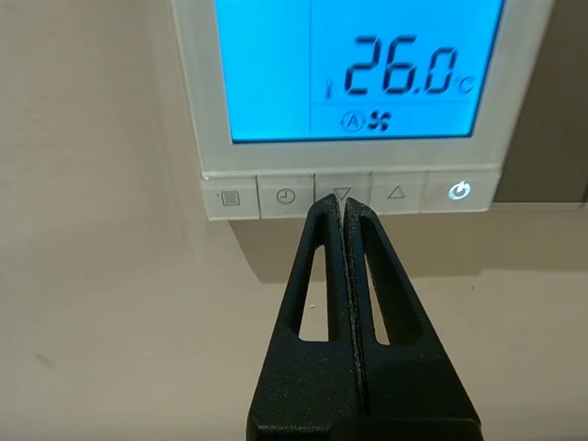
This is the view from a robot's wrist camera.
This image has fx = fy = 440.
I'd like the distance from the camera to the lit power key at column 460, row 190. 12.6 cm from the camera.
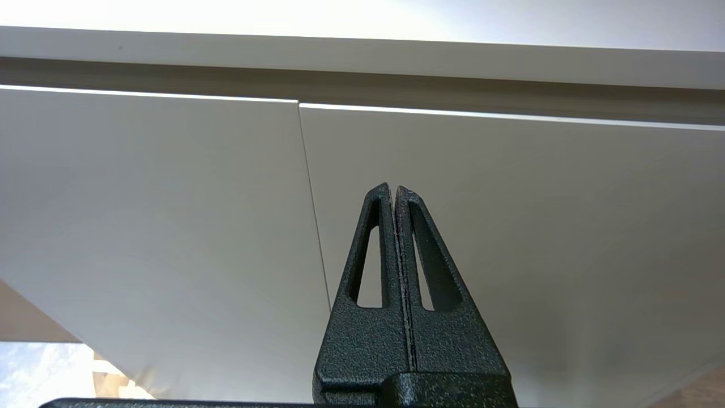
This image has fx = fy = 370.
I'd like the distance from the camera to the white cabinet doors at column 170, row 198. 36.6 cm from the camera.
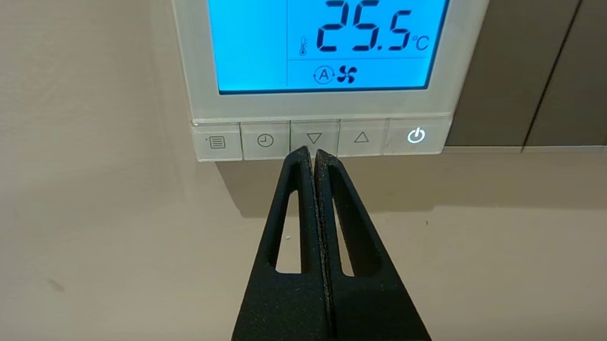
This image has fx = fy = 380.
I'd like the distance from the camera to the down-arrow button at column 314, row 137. 12.6 cm from the camera.
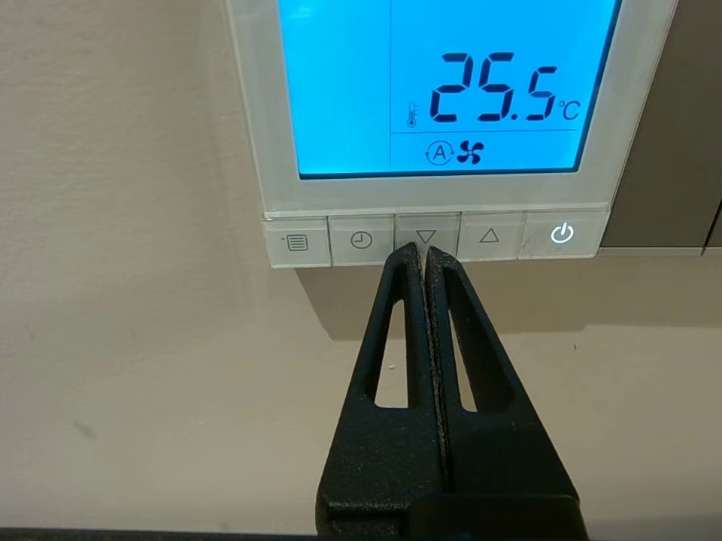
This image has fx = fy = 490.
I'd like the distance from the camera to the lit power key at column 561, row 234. 12.2 cm from the camera.
